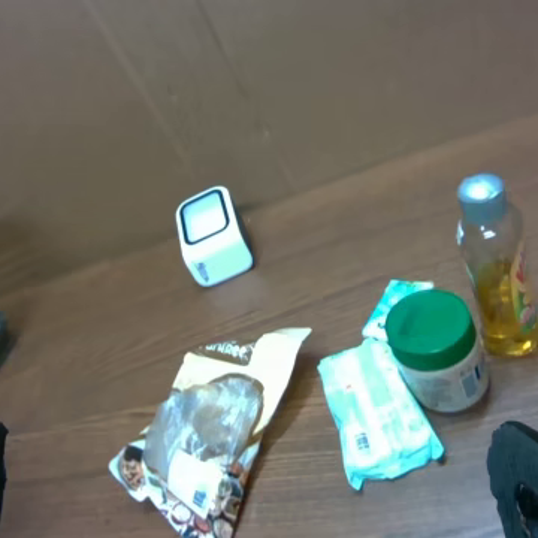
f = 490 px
the green-lidded jar at (431,329)_width:
60 mm.
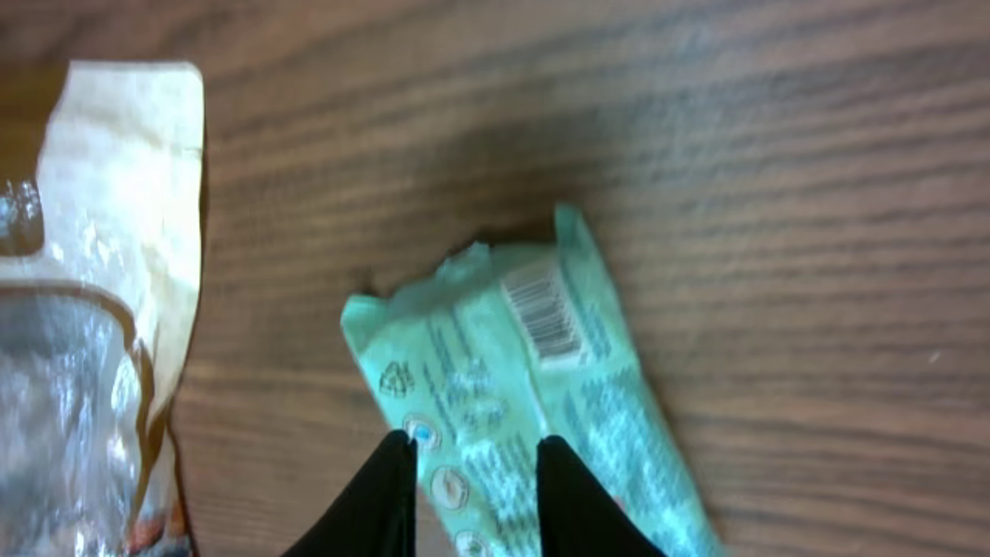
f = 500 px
the black barcode_width:
13 mm.
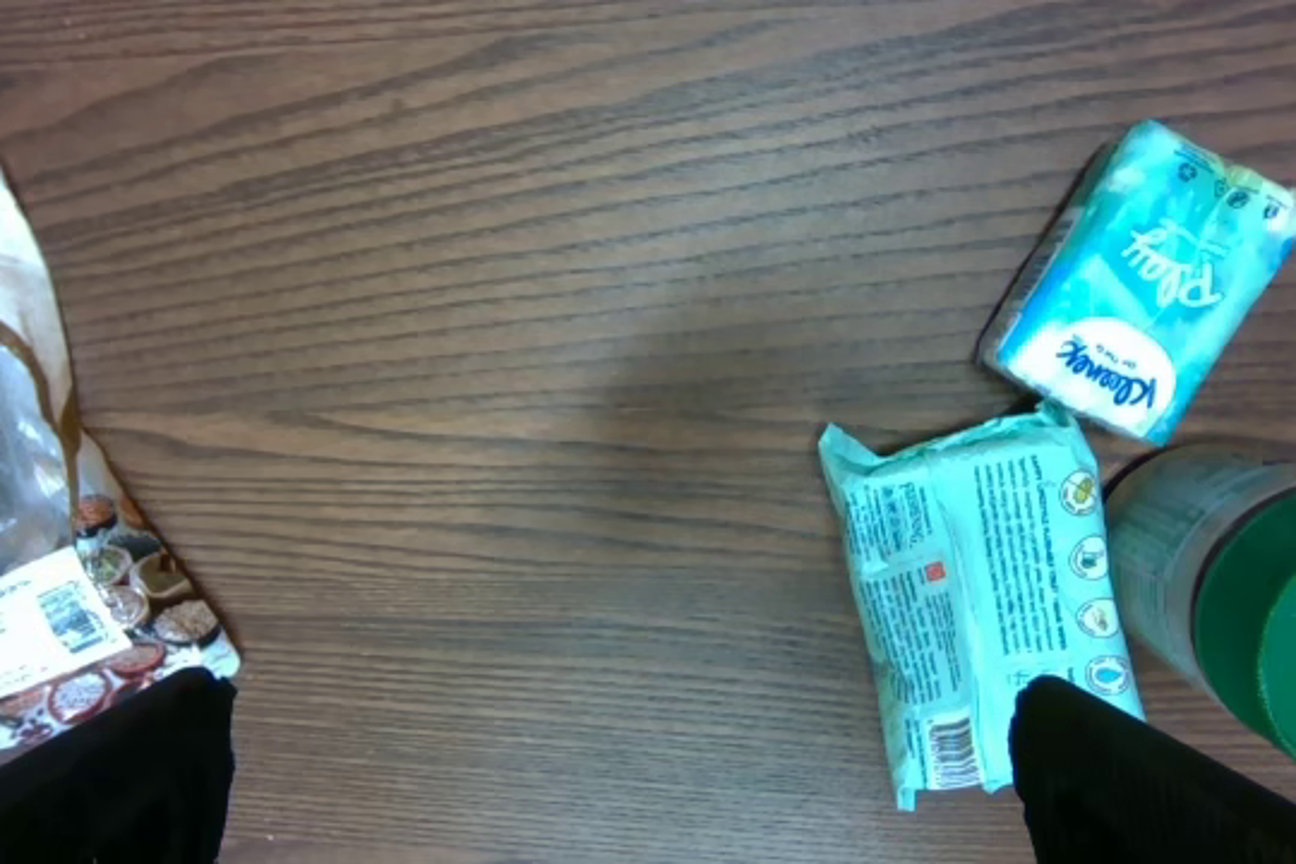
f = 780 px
the teal wipes pack at (1167,243)_width:
53 mm.
